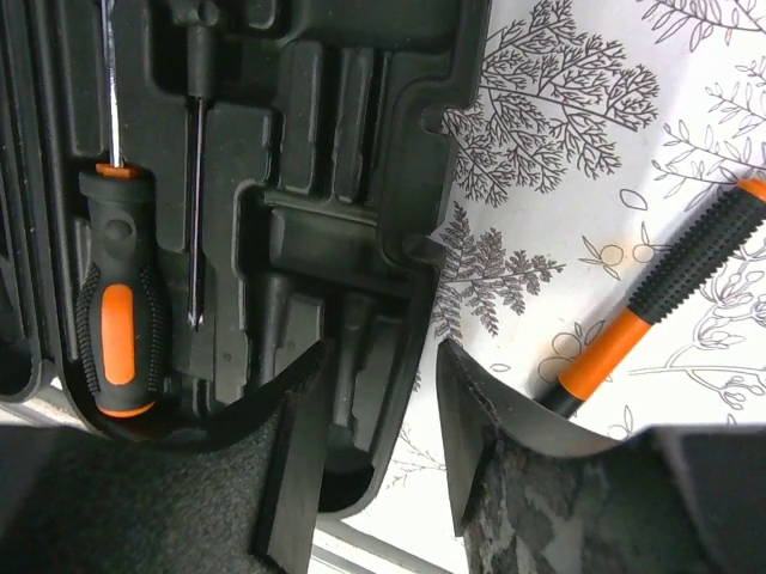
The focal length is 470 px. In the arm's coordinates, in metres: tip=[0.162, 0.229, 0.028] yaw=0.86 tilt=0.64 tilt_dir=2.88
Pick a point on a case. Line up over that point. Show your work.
Case: pixel (299, 144)
Going straight down, the gripper lands at: (386, 348)
Gap right in the picture ~ -0.027 m
Gap up in the picture ~ 0.062 m
Picture right, in the arm's axes = (cos(yaw), sin(yaw)) = (cos(0.86), sin(0.86)) = (0.652, 0.758)
Picture up, in the arm's axes = (-sin(yaw), cos(yaw)) = (-0.758, 0.652)
Move = gap right * picture right + gap up * picture up = -0.027 * (0.652, 0.758) + 0.062 * (-0.758, 0.652) = (-0.065, 0.020) m
New position = tip + move = (0.162, 0.229) + (-0.065, 0.020) = (0.097, 0.249) m
Length of the move = sqrt((-0.065)**2 + 0.020**2) = 0.068 m
Lined up to begin with (within 0.02 m)? 0.068 >= 0.02, so no
